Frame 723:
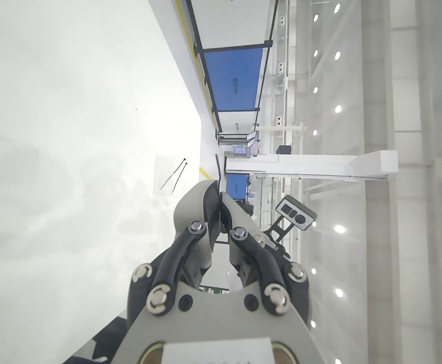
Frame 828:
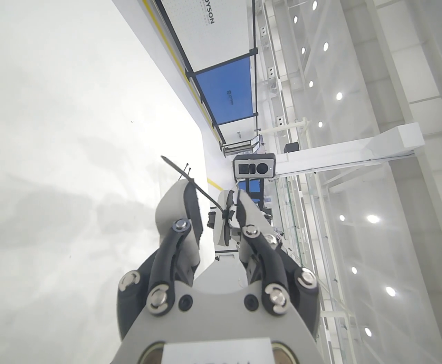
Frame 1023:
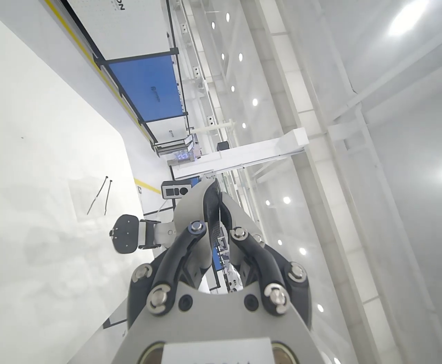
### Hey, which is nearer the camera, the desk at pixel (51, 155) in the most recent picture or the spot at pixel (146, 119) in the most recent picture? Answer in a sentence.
Of the spot at pixel (146, 119) in the most recent picture and the desk at pixel (51, 155) in the most recent picture, the one nearer the lens is the desk at pixel (51, 155) in the most recent picture.

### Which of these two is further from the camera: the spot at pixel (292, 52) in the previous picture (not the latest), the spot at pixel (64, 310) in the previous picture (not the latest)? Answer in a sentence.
Of the spot at pixel (292, 52) in the previous picture (not the latest) and the spot at pixel (64, 310) in the previous picture (not the latest), the one sitting further away is the spot at pixel (292, 52) in the previous picture (not the latest).

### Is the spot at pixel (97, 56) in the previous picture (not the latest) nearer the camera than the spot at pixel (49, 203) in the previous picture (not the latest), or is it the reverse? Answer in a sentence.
From the camera's viewpoint, the closer of the spot at pixel (97, 56) in the previous picture (not the latest) and the spot at pixel (49, 203) in the previous picture (not the latest) is the spot at pixel (49, 203) in the previous picture (not the latest).

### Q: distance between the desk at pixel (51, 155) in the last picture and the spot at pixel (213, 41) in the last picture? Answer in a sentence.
Taking depth into account, the desk at pixel (51, 155) in the last picture and the spot at pixel (213, 41) in the last picture are 20.7 ft apart.

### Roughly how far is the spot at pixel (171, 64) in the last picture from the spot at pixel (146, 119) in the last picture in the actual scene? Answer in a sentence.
The distance of the spot at pixel (171, 64) in the last picture from the spot at pixel (146, 119) in the last picture is about 3.7 ft.

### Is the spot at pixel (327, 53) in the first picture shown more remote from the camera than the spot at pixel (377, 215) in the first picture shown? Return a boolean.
true

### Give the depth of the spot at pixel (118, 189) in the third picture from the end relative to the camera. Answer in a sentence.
From where the picture was taken, the spot at pixel (118, 189) in the third picture from the end is about 0.8 ft away.

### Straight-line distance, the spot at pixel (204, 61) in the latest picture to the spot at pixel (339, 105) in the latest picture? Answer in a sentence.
Between the spot at pixel (204, 61) in the latest picture and the spot at pixel (339, 105) in the latest picture, the distance is 13.4 ft.

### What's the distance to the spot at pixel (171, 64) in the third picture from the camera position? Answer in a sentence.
The z-distance from the camera to the spot at pixel (171, 64) in the third picture is 6.8 ft.

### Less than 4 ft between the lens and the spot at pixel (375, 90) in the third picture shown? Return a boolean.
false

